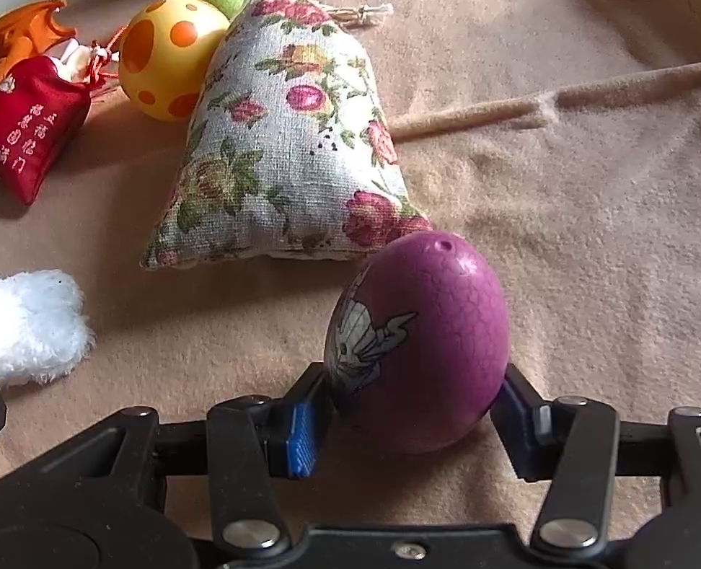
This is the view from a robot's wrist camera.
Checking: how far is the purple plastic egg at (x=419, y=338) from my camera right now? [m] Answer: That's 0.102 meters.
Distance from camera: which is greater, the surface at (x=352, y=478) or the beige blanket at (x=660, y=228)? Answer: I think the beige blanket at (x=660, y=228).
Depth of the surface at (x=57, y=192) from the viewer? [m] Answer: About 0.249 meters from the camera.
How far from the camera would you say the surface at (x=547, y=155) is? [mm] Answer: Roughly 220 millimeters.
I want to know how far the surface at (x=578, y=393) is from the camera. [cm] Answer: Roughly 16.1 centimeters.
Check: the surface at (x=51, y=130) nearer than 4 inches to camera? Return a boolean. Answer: false
